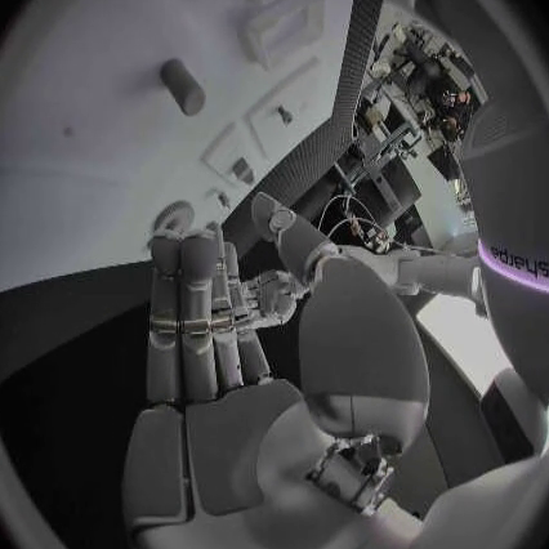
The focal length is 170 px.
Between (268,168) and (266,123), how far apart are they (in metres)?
0.11

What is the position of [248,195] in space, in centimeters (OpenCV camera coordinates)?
(-5.6, -13.6, 35.3)

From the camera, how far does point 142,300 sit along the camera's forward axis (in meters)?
0.32

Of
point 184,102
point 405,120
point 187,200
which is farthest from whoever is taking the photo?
point 405,120

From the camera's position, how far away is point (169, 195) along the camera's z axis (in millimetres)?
180

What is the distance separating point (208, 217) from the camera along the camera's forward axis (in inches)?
11.62

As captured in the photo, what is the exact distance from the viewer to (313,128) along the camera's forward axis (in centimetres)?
29.5

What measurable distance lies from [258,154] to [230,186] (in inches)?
2.49

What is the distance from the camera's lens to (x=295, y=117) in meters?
0.23

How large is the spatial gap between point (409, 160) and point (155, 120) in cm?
356.4

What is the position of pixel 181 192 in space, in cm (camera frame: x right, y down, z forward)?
(-11.9, -8.5, 19.4)

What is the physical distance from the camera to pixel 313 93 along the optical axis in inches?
7.96

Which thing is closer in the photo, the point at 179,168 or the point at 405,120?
the point at 179,168

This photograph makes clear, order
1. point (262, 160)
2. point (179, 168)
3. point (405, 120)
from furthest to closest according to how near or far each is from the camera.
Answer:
1. point (405, 120)
2. point (262, 160)
3. point (179, 168)

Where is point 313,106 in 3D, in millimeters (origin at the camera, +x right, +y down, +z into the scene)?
(64, -222, 231)

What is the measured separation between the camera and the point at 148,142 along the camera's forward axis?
110 millimetres

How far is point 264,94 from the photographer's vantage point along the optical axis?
15.8 centimetres

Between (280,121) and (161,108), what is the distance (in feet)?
0.56

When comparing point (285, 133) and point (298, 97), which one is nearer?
point (298, 97)

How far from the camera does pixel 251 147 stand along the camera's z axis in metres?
0.23

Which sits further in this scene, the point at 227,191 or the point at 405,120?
the point at 405,120

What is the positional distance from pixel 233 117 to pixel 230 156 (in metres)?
0.05

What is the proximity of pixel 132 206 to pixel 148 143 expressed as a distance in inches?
2.50
